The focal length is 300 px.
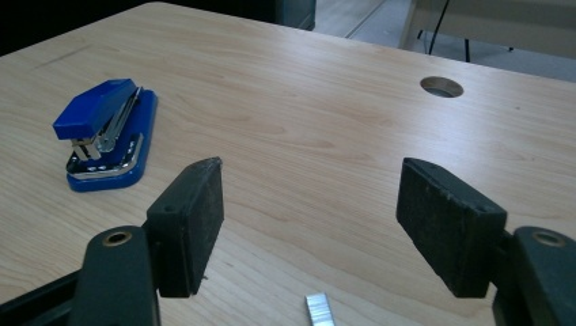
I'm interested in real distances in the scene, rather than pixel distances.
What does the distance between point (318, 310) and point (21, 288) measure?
18.2cm

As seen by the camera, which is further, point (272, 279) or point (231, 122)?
point (231, 122)

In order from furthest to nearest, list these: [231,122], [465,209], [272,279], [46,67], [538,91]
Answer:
[46,67]
[538,91]
[231,122]
[272,279]
[465,209]

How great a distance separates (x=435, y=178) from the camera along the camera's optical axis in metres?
0.083

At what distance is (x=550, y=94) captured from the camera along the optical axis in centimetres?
34.2

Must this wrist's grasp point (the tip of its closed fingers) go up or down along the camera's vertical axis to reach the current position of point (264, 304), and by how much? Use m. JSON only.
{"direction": "down", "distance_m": 0.076}

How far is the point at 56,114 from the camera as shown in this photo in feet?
1.015

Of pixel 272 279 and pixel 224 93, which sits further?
pixel 224 93

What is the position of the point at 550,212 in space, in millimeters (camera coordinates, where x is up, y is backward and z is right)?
(-37, -223, 201)

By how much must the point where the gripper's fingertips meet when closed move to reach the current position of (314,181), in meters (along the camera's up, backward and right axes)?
(-0.006, -0.131, 0.014)

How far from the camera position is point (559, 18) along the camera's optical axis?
1.089 metres

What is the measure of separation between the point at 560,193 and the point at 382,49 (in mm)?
280

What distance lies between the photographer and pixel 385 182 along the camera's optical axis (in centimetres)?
24.3

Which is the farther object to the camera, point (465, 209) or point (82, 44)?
point (82, 44)

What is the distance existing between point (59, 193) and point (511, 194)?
362 millimetres

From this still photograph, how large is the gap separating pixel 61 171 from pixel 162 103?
0.117 metres

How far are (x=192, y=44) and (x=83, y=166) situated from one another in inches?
10.61

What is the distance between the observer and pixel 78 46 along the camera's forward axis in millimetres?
427

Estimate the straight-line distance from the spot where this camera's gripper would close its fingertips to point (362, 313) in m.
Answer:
0.105

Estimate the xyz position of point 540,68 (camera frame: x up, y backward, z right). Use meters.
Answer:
(0.567, -1.745, 1.511)

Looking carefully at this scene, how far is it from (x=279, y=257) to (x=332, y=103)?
0.621 feet

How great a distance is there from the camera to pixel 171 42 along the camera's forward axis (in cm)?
43.8

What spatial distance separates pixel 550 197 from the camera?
233 millimetres

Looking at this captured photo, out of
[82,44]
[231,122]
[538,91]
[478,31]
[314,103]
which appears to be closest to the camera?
[231,122]

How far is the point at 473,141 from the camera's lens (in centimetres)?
28.1

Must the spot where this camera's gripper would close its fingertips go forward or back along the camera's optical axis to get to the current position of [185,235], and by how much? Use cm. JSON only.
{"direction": "back", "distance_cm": 4.4}

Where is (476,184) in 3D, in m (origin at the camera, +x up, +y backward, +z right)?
(-0.017, -0.243, 0.157)
